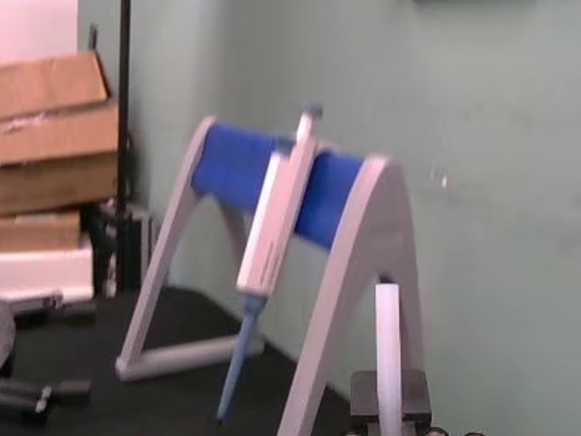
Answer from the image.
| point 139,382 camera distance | 24.9 inches. |
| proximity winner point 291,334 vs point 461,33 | Point 461,33. |
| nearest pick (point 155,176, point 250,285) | Point 250,285. |
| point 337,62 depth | 40.1 inches. |
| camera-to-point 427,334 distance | 34.8 inches. |
